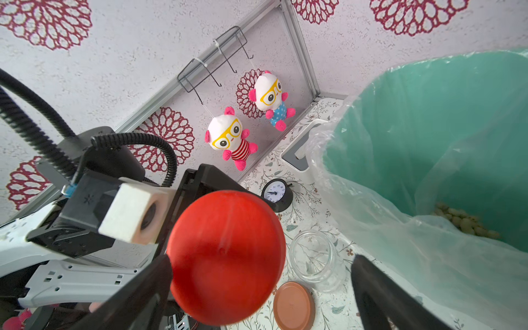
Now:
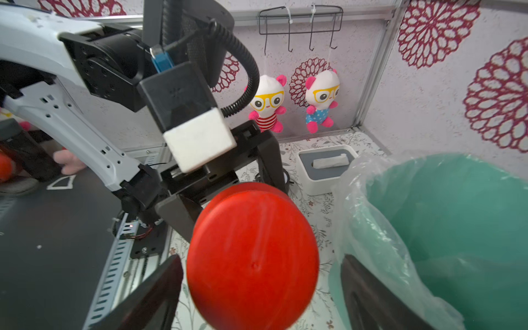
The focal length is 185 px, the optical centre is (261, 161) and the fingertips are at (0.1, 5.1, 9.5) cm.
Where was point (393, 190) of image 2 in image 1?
[353, 139]
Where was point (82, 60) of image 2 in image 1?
[52, 242]
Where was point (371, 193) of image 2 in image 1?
[331, 159]
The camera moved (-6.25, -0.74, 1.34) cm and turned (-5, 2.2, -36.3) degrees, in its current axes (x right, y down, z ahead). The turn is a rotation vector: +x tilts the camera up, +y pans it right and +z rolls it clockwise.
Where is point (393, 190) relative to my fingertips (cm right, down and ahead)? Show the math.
Same point in image 1: (353, 139)
Lens distortion: small
Without the rotation = (353, 139) rotated by (5, -2.2, 36.3) degrees = (345, 180)
Disparity in x = 345 - 393 = -48 px
Pixels from centre = 345 - 261 = 84 px
Depth = (focal length · move right - pixels from centre · move ahead) / disparity = (185 · (-6.25) - 84 · 1.34) / (-48) = (-1156.25 - 112.56) / (-48) = -1268.81 / (-48) = 26.4 cm
Right of the camera ≈ 18.8 cm
Down from the camera ≈ 3.9 cm
From the fingertips = (right, down, depth) - fingertips = (18.8, 3.9, 26.4) - (0.1, 5.1, 9.5) = (18.7, -1.2, 16.9) cm
Between the fingers? no
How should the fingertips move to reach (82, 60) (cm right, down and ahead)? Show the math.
Same point in image 1: (52, 242)
Lens distortion: small
Without the rotation = (52, 242) rotated by (5, -2.2, 36.3) degrees = (33, 82)
Disparity in x = 33 - 82 = -49 px
Pixels from centre = 33 - 261 = -228 px
Depth = (focal length · move right - pixels from centre · move ahead) / disparity = (185 · (-6.25) - (-228) · 1.34) / (-49) = (-1156.25 - (-305.52)) / (-49) = -850.73 / (-49) = 17.4 cm
Right of the camera ≈ -16.9 cm
Down from the camera ≈ -8.9 cm
From the fingertips = (right, down, depth) - fingertips = (-16.9, -8.9, 17.4) - (0.1, 5.1, 9.5) = (-17.0, -14.0, 7.9) cm
Between the fingers? no
